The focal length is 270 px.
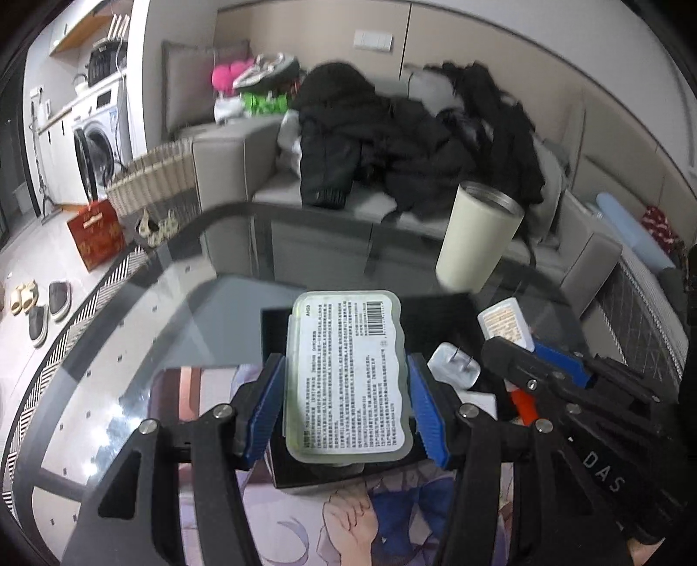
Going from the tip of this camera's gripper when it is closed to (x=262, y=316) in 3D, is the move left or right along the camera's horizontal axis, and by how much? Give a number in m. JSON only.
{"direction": "left", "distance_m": 0.055}

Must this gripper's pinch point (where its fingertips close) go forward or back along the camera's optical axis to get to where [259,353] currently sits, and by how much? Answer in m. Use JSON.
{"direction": "forward", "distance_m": 0.104}

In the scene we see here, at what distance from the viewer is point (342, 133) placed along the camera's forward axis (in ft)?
2.392

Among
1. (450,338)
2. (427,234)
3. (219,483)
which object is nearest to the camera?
(219,483)

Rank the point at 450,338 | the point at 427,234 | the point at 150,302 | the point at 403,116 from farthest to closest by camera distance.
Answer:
the point at 403,116, the point at 427,234, the point at 150,302, the point at 450,338

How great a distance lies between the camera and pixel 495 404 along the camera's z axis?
16.4cm

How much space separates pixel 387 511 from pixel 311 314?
156 millimetres

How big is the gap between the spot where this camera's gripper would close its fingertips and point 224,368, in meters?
0.141

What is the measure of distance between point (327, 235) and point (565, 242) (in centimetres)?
78.8

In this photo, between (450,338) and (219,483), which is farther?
(450,338)

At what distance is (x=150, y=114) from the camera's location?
74.4 cm

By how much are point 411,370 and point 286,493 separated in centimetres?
13.6

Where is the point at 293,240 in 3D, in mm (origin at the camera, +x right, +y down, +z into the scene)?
(-80, -75, 394)

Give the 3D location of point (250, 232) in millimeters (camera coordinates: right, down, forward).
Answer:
(-152, -91, 399)

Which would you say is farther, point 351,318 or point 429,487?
point 429,487

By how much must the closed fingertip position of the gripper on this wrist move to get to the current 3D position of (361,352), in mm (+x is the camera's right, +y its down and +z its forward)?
(7, -8, -18)

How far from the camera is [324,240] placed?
40.3cm

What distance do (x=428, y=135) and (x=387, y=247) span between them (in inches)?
20.10

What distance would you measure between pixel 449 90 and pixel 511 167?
16.18 inches

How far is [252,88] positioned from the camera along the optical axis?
2.604 ft

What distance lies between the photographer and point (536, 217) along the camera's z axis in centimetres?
65.2

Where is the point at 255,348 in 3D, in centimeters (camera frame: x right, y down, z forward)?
(-8.5, 5.5, 23.8)

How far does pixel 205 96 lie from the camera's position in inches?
33.39

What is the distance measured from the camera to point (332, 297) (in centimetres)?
12.8

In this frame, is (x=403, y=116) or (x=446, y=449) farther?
(x=403, y=116)

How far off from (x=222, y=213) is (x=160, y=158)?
82.0 centimetres

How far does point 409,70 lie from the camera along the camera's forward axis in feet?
2.393
